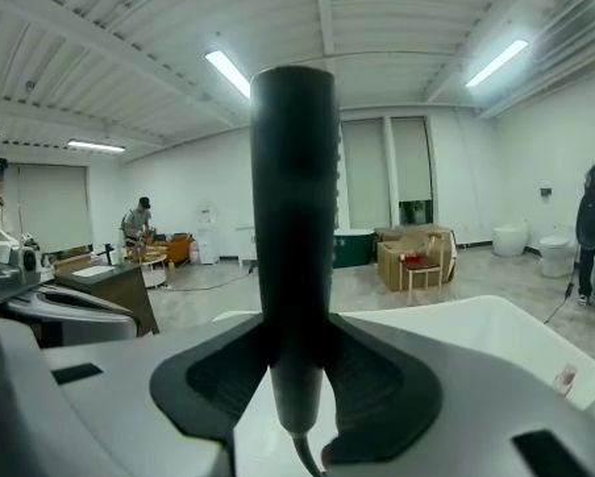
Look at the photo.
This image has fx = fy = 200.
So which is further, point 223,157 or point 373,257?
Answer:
point 223,157
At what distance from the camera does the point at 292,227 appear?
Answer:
~0.07 m
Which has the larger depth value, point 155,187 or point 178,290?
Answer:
point 155,187
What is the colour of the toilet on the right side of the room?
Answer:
White
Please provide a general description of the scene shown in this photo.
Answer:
The photo shows a spacious indoor room with pale walls and bright ceiling lights, viewed from behind a gripper. A toilet, a white basin-like tub, cardboard boxes and various furnishings are placed around the room. One person is visible in the background on the left, and another is partly visible at the right edge.
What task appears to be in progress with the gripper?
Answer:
The gripper appears to be holding a dark, corded, cylindrical object upright above a white tub.
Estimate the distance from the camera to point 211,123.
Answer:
~3.54 m
